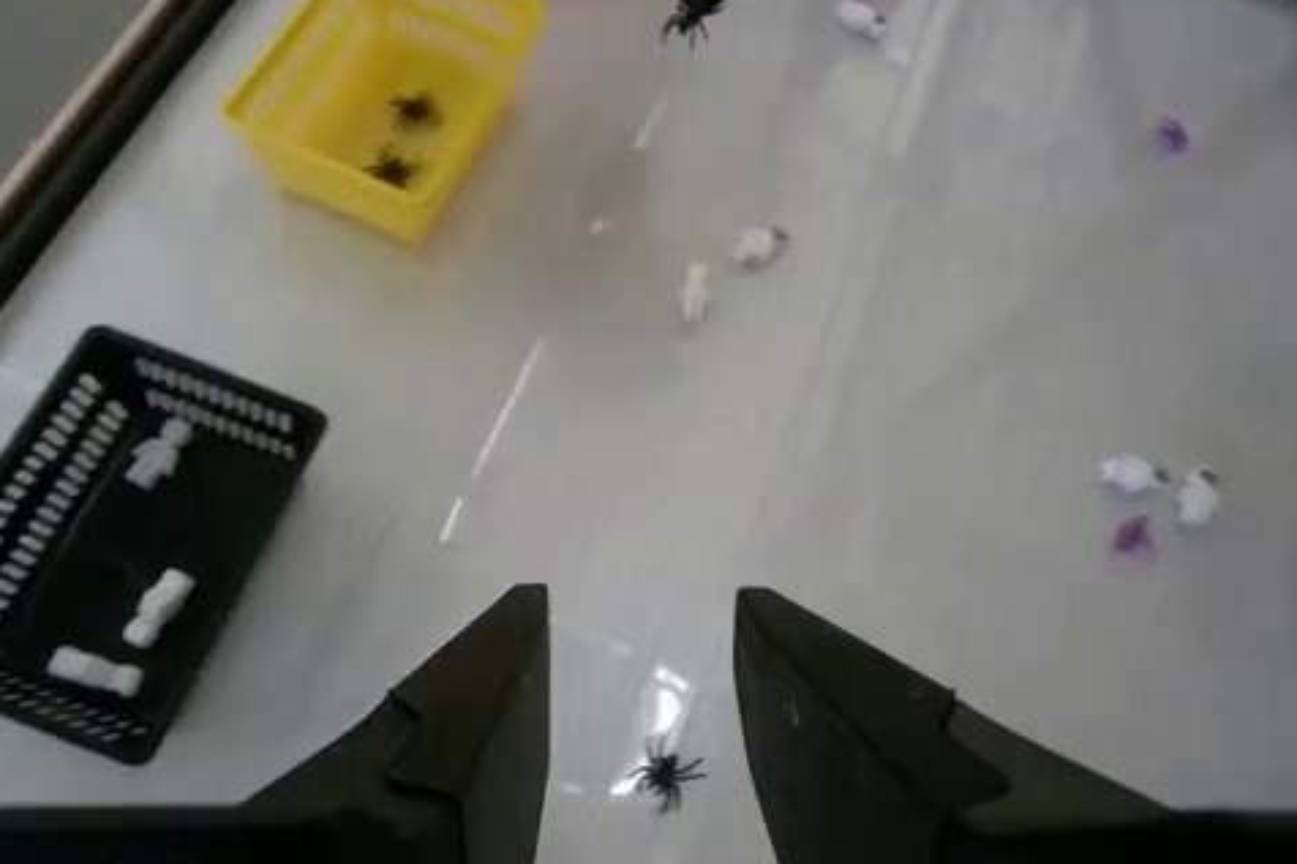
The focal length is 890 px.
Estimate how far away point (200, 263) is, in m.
0.454
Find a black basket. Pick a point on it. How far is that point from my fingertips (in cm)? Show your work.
Where the fingertips would meet: at (648, 625), depth ≈ 11.0 cm
Black basket: at (96, 538), depth ≈ 39.1 cm
Ahead = object depth − fingertip depth = 39.1 − 11.0 = 28.1 cm
Right of the fingertips ≈ -21.9 cm
Down from the fingertips ≈ 1.1 cm
Distance = √(ahead² + right² + down²) = √(28.1² + (-21.9)² + 1.1²) = 35.6 cm
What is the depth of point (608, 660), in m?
0.407
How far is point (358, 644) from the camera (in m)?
0.396
